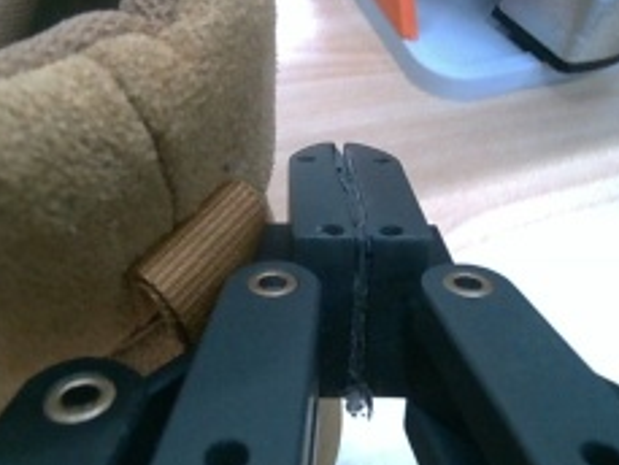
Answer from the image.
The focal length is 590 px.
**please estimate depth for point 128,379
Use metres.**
The depth is 0.063 metres.

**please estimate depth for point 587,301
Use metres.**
The depth is 0.199 metres.

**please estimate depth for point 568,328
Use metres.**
The depth is 0.193 metres.

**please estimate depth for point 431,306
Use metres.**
The depth is 0.075 metres.

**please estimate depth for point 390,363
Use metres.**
The depth is 0.090 metres.

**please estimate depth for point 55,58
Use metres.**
The depth is 0.064 metres.

